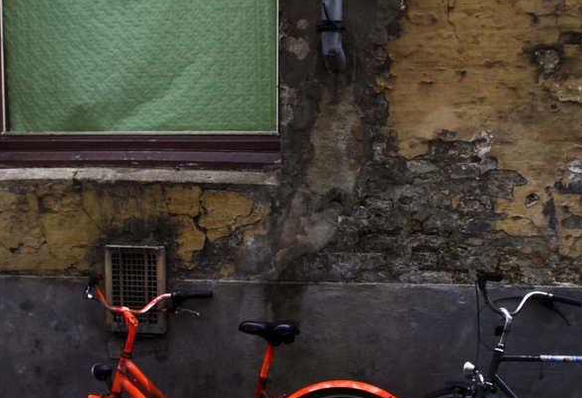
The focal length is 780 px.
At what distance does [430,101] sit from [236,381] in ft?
5.75

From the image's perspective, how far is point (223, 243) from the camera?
4.10 metres

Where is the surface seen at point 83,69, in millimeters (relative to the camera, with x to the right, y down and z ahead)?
(-1165, -725, 4593)

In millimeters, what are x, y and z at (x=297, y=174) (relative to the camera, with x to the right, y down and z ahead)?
(38, -125, 4051)

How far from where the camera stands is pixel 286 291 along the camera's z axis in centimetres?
401

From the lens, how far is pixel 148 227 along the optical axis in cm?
416

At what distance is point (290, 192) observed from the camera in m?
4.04

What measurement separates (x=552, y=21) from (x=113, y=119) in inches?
95.9

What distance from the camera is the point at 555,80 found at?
12.8 ft

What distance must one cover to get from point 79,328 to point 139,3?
182 cm

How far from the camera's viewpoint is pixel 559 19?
3.90 m

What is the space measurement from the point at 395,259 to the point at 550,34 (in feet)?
4.52

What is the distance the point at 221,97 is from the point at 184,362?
1.47m

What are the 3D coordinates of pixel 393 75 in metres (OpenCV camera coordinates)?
(0.53, -0.63, 4.01)

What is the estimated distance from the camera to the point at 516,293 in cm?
386

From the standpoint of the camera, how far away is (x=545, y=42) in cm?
392

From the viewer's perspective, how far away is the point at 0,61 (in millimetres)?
4592

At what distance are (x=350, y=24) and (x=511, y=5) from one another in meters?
0.82
